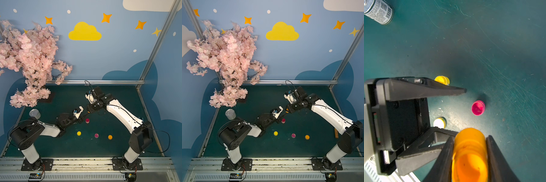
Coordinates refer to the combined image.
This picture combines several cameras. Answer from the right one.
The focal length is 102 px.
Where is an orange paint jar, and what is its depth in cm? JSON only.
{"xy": [469, 157], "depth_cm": 7.1}
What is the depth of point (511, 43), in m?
0.267
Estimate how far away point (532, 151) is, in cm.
24.2
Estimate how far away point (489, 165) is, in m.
0.076
